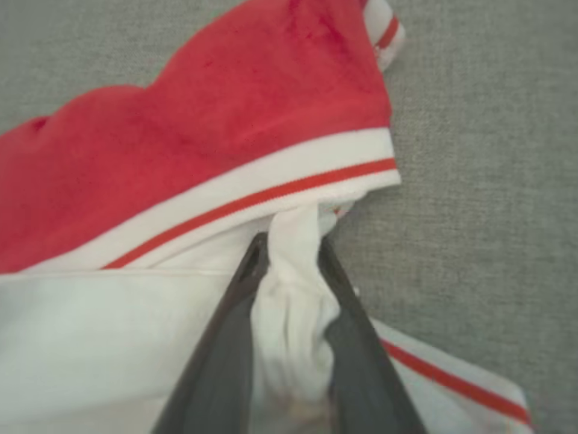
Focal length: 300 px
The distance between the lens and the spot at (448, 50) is 9.9 cm.
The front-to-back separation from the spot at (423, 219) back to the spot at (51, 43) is 4.5 cm.
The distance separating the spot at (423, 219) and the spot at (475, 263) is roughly 1.8 cm.
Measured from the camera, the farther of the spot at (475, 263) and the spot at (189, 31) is the spot at (189, 31).
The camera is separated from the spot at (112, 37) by 12.5 cm.
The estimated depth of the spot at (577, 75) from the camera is 9.2 cm.
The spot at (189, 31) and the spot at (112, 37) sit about 3.8 cm from each other.
